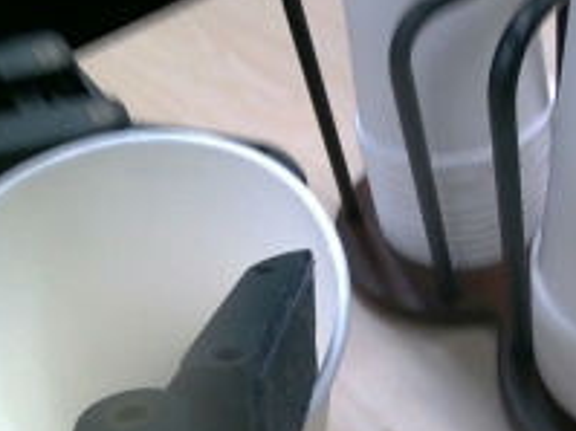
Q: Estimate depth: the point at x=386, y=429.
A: 8.4 inches
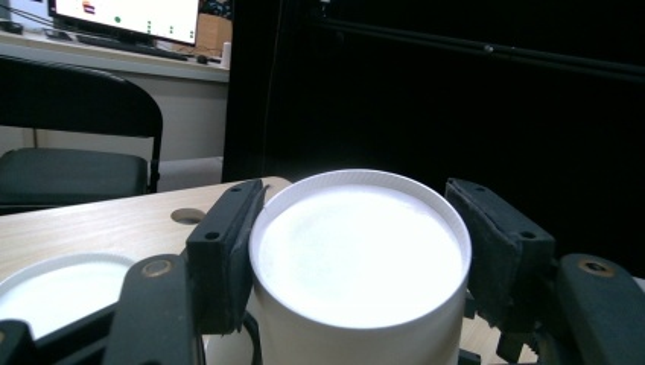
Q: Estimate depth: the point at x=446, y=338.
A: 2.8 inches
